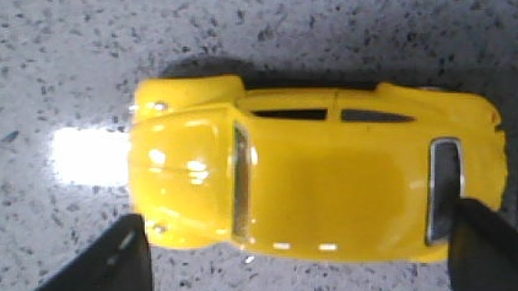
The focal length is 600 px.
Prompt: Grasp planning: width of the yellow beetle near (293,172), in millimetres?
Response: About 44 mm

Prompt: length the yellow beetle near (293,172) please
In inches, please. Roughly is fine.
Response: About 4 in

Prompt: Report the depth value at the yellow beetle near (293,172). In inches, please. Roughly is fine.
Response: About 6 in

